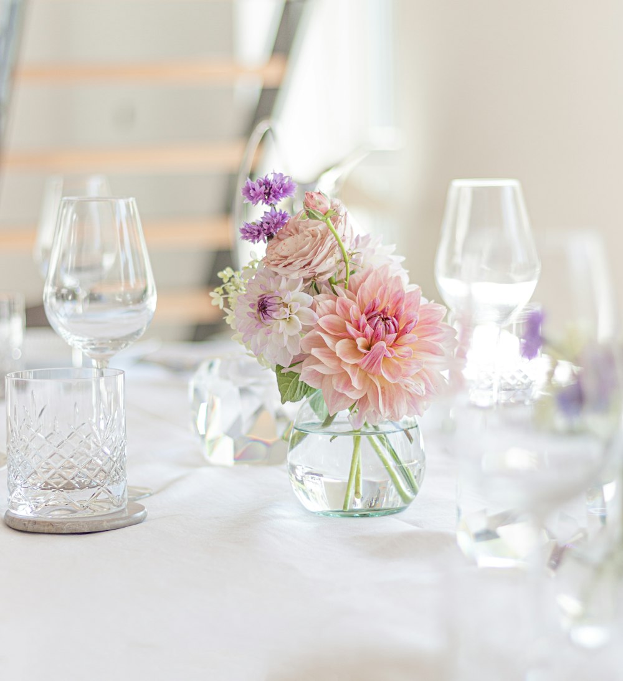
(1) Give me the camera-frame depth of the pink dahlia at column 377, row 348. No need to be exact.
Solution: 94 centimetres
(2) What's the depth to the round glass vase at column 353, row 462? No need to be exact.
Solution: 98 centimetres
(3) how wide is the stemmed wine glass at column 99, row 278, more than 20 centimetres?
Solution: No
